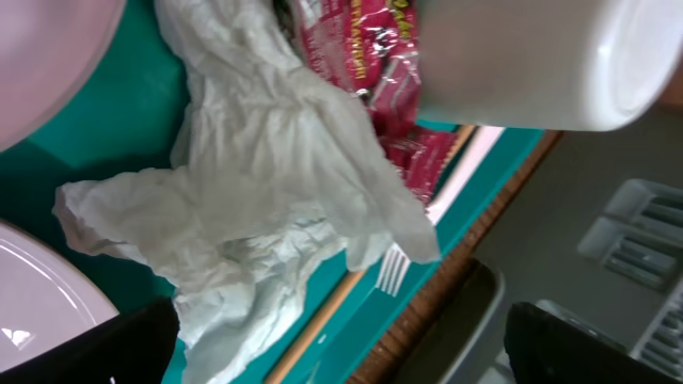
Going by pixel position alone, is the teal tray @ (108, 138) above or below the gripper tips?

Above.

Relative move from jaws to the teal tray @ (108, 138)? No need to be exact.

Left 8 cm / up 4 cm / forward 4 cm.

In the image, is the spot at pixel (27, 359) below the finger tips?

Yes.

